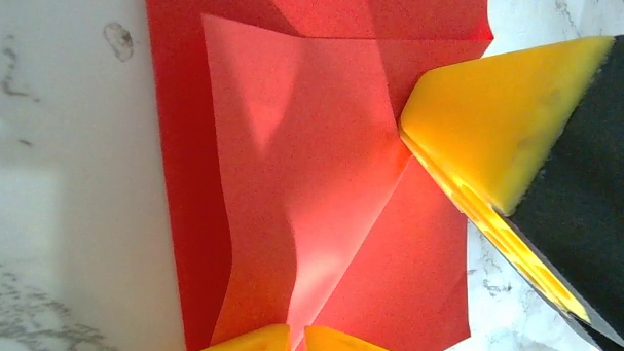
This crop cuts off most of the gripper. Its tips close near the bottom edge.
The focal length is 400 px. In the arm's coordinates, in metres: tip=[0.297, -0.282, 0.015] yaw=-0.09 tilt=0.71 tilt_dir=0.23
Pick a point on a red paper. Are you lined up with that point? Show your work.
Red paper: at (412, 6)
Spot straight below the gripper: (286, 337)
Offset right in the image ≈ 0.036 m
Offset up in the image ≈ 0.078 m
Image right, in the arm's axes = (cos(yaw), sin(yaw)) = (cos(-0.09), sin(-0.09)) = (0.996, -0.090)
Image up, in the arm's axes = (-sin(yaw), cos(yaw)) = (0.090, 0.996)
Move = offset right × image right + offset up × image up = 0.036 × (0.996, -0.090) + 0.078 × (0.090, 0.996) = (0.043, 0.074) m
Target = tip + move = (0.297, -0.282) + (0.043, 0.074) = (0.340, -0.208) m
Distance to move = √(0.043² + 0.074²) = 0.086 m
Lined up (within 0.02 m)? 0.086 ≥ 0.02, so no
